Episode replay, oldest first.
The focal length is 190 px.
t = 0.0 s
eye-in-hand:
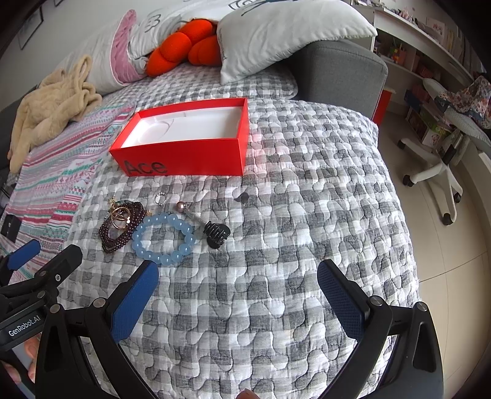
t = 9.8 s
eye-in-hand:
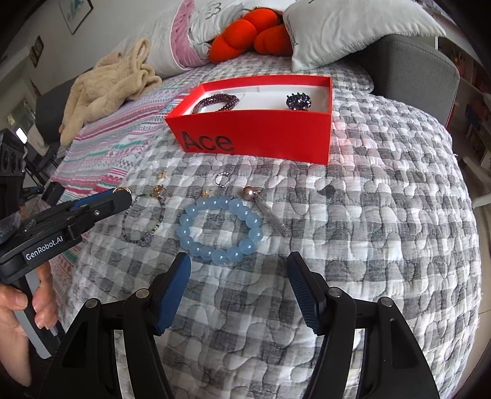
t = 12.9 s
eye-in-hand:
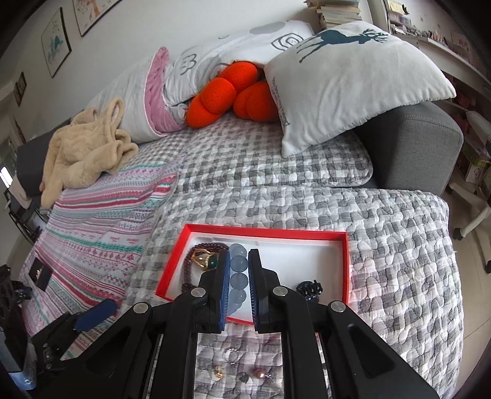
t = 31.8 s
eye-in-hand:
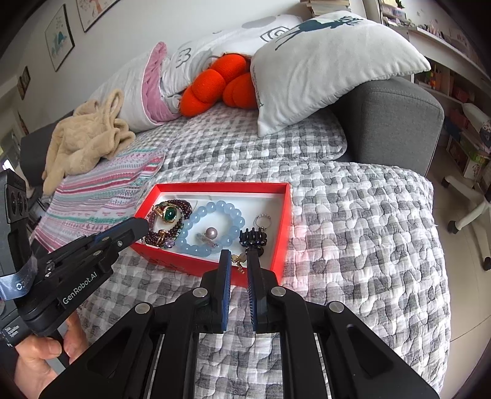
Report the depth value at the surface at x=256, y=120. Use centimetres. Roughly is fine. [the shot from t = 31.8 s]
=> Approximately 49 centimetres.
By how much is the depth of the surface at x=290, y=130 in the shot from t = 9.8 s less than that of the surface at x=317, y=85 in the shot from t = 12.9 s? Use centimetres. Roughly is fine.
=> 11 centimetres.
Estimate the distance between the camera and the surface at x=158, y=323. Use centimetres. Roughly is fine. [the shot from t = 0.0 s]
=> Approximately 14 centimetres.
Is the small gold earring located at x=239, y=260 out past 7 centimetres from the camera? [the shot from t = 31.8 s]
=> Yes.
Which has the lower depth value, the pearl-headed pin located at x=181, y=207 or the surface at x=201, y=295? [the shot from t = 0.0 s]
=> The surface at x=201, y=295.
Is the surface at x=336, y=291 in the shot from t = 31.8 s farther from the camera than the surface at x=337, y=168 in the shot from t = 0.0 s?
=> No.
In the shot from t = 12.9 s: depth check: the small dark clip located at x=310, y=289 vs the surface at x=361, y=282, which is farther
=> The surface at x=361, y=282.
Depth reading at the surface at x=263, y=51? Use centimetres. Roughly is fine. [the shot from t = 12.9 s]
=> Approximately 50 centimetres.
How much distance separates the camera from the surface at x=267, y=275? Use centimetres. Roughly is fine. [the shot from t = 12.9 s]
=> Approximately 9 centimetres.
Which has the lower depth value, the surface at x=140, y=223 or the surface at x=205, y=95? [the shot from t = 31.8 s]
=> The surface at x=140, y=223.
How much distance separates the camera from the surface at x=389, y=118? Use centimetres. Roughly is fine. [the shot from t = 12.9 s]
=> Approximately 21 centimetres.
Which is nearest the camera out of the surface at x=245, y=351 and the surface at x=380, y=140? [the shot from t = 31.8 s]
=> The surface at x=245, y=351.
